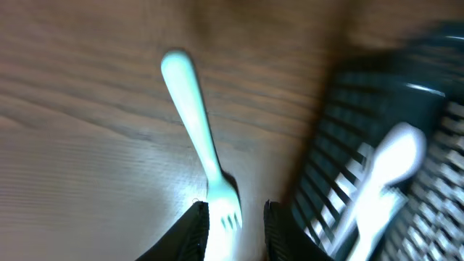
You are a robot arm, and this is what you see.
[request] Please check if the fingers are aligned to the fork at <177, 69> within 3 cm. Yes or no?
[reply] No.
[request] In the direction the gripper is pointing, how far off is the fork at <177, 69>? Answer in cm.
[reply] I'd say 10.5 cm.
